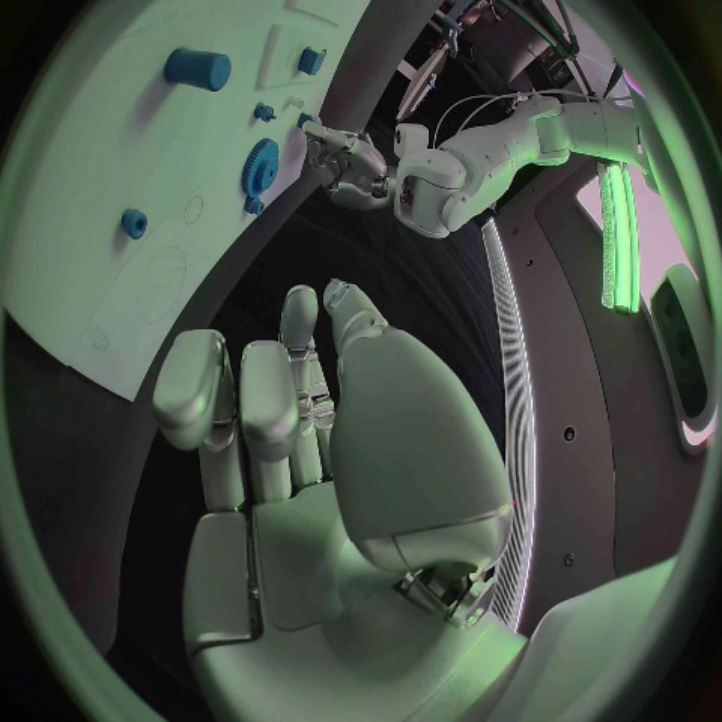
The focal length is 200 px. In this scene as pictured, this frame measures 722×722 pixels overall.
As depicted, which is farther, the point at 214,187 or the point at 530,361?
the point at 530,361

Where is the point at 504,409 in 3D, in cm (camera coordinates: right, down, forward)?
(110.5, 28.9, 124.8)

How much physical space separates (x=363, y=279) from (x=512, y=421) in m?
1.305

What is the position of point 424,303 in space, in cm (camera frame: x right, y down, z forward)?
(36.7, -24.4, 101.5)

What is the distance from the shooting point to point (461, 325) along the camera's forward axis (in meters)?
1.177

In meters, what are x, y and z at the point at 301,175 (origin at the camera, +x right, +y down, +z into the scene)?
(-0.114, -0.317, 0.355)

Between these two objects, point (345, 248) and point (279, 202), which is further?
point (345, 248)

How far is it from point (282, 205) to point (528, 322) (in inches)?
77.58

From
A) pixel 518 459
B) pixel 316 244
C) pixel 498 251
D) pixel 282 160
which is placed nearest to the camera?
pixel 282 160

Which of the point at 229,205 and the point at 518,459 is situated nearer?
the point at 229,205

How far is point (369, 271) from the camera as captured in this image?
841 mm

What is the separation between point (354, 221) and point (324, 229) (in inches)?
7.90

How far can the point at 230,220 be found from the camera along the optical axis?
20.1cm

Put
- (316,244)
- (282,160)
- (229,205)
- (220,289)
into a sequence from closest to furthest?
(229,205), (282,160), (220,289), (316,244)

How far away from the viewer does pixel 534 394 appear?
1.136 metres

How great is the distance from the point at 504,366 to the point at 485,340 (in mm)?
305

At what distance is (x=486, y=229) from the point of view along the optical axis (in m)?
2.333

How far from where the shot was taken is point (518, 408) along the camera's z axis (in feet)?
3.890

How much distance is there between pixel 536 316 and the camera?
1332 mm

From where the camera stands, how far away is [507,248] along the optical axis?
1.929m

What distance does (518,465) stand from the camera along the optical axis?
1008 millimetres

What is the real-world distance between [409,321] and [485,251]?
2.104m

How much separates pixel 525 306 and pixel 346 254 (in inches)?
69.27
